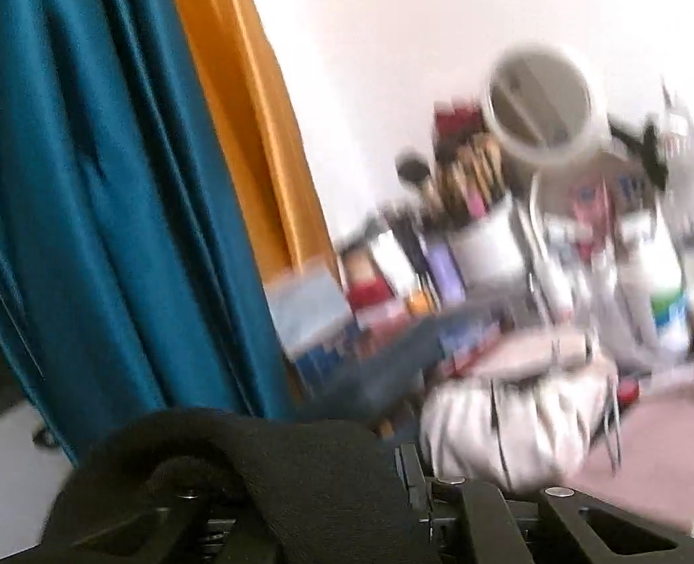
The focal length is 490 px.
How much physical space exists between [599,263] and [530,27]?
0.402 meters

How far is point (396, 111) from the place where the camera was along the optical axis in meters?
0.855

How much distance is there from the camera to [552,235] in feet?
2.288

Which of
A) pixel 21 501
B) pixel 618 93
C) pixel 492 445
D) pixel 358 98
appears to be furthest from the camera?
pixel 21 501

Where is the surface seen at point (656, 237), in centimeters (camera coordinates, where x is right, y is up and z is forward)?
(40.2, 6.8, 56.2)

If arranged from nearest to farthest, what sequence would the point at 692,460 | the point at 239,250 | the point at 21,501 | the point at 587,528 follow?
the point at 587,528 < the point at 692,460 < the point at 239,250 < the point at 21,501

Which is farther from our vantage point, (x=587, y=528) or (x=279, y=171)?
(x=279, y=171)

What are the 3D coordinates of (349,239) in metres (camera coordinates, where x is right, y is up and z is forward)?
(0.004, 0.069, 0.824)

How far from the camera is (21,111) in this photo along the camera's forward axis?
0.419 metres

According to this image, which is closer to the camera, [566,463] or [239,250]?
[566,463]

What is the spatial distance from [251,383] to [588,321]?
17.05 inches

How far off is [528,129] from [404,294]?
0.315 m

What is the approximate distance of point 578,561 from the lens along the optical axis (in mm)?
60

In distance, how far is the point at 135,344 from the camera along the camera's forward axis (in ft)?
1.537

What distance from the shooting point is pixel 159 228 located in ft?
1.619

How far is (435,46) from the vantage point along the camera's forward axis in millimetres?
786

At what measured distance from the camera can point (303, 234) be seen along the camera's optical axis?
0.753 meters

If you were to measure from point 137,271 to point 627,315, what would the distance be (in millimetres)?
574

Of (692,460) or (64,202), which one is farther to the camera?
(64,202)

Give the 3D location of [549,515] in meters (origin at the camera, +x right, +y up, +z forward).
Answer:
(0.034, -0.039, 0.073)

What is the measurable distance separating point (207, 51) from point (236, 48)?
0.166 feet

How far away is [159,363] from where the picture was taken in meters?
0.485

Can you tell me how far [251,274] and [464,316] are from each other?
0.300 meters
